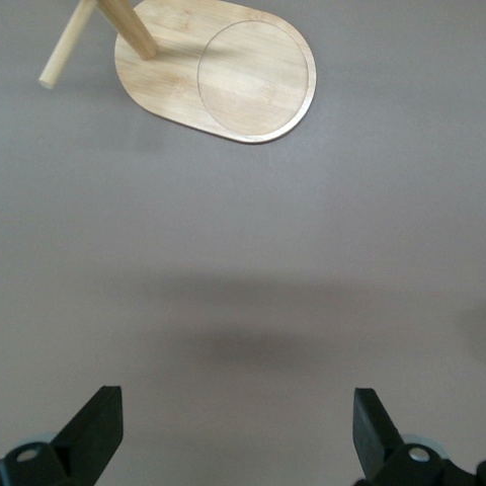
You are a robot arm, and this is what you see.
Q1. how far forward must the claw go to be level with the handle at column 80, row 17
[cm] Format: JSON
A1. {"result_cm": 14.0}

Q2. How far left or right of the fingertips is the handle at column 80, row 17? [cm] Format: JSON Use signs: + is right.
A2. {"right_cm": -12.4}

